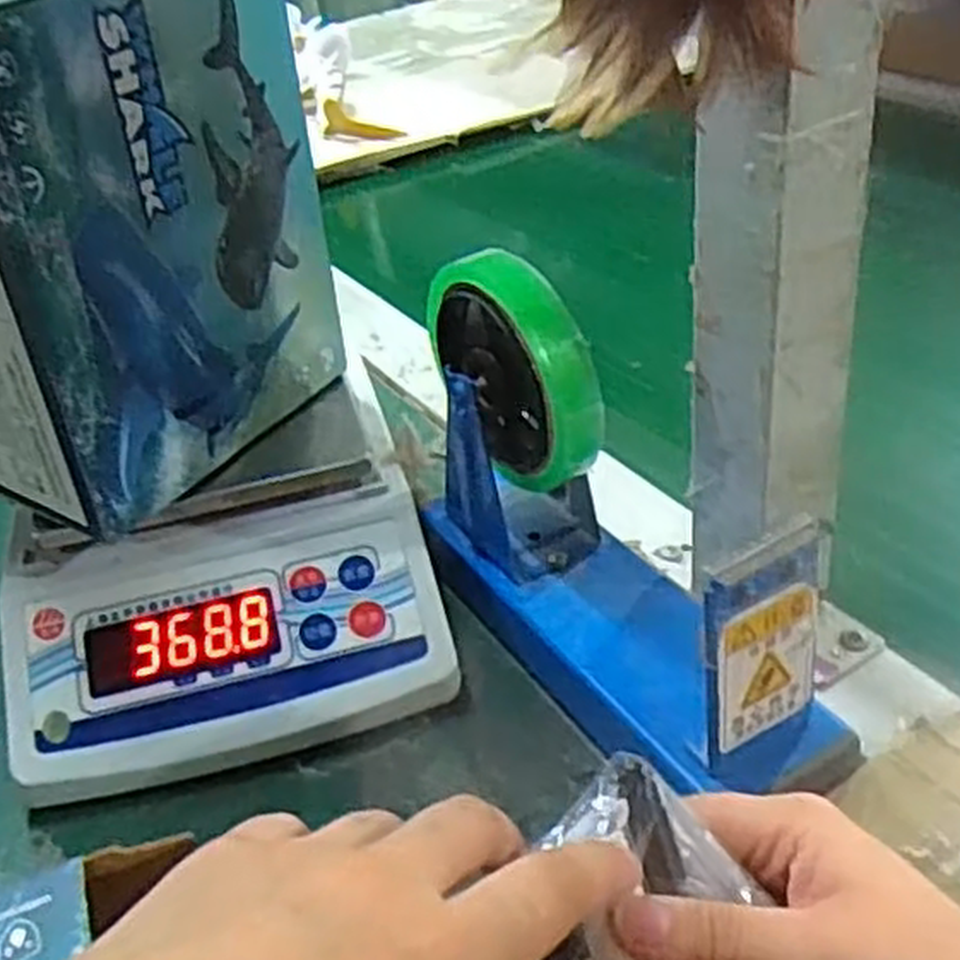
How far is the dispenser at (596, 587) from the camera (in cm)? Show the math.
Endpoints: (427, 316), (860, 763)
Actual size ≈ 22.8 cm
Size in pixels = √((860 − 427)² + (763 − 316)²) = 622 px
Focal length ≈ 1060 px
Depth = focal length × actual size / size in pixels = 1060 × 22.8 / 622 = 38.9 cm
